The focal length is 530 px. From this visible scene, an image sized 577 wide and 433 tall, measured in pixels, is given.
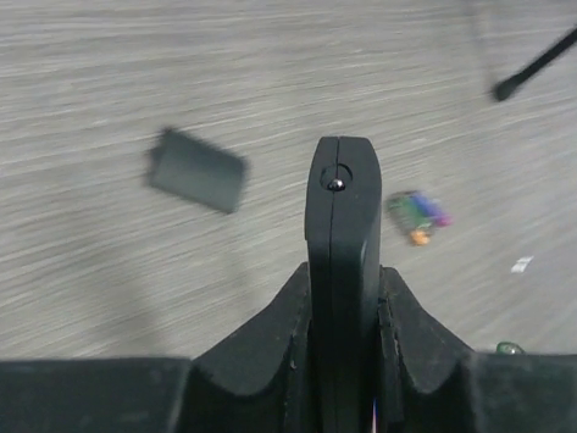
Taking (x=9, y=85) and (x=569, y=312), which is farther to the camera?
(x=569, y=312)

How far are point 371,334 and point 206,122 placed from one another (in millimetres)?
266

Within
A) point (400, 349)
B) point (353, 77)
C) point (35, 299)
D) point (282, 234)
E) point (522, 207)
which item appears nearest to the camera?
point (400, 349)

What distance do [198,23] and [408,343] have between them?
0.309 m

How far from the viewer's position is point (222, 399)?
0.043 metres

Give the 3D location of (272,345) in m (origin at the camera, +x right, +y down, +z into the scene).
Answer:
(-0.002, 0.021, 0.088)

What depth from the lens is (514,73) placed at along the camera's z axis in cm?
48.4

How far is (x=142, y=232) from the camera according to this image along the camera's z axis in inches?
12.32

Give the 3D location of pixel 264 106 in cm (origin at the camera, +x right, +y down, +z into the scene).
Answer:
(-1.5, -7.5, 36.4)

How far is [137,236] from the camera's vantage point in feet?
1.020

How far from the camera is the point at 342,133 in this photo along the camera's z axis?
395 millimetres

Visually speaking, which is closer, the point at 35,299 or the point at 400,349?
the point at 400,349

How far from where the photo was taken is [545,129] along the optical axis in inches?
21.16

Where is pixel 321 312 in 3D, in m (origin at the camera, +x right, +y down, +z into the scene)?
(0.006, 0.017, 0.093)

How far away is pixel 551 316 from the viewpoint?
19.60 inches

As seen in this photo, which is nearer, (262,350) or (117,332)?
(262,350)

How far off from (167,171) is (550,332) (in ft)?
1.307

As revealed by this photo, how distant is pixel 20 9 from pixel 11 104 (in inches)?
2.10

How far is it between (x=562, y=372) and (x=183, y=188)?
305 millimetres

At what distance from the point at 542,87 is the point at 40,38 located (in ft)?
1.574

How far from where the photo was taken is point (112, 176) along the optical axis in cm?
30.9

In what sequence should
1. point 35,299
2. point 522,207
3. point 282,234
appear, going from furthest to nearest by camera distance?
point 522,207
point 282,234
point 35,299

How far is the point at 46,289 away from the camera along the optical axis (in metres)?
0.285
